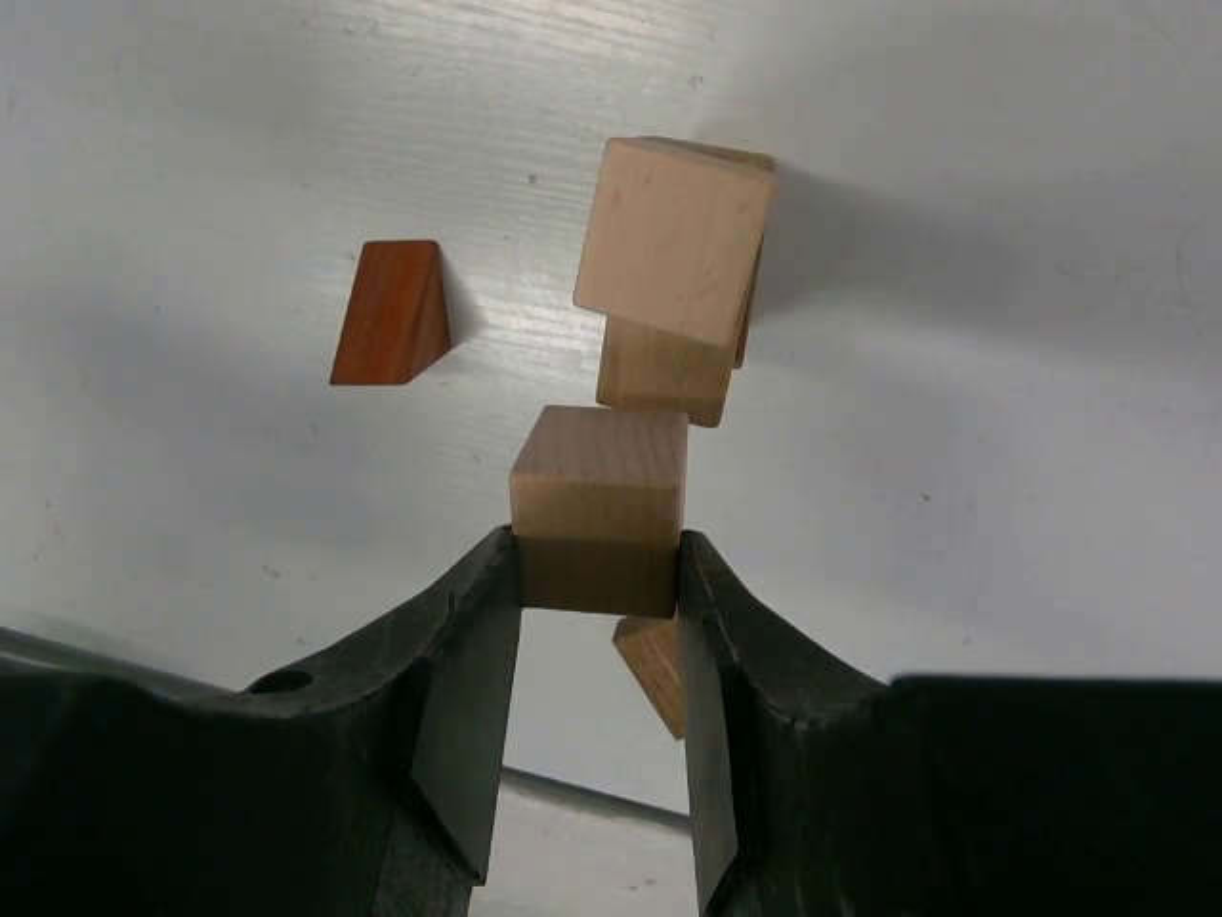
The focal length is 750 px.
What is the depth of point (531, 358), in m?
0.287
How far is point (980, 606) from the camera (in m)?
0.297
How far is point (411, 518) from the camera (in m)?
0.327
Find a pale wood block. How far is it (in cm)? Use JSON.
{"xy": [596, 478], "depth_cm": 12.7}
